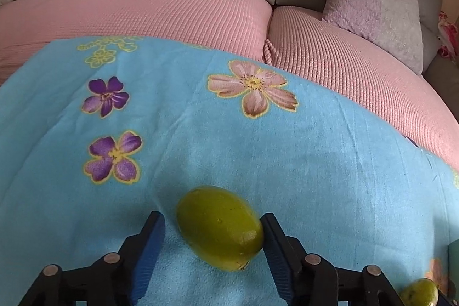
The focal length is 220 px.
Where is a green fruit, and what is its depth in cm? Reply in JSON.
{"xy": [219, 225], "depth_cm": 9.9}
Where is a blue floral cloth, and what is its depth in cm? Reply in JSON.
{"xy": [102, 131], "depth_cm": 14.6}
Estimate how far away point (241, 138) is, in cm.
16.2
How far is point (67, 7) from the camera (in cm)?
32.1
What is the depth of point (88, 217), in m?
0.112
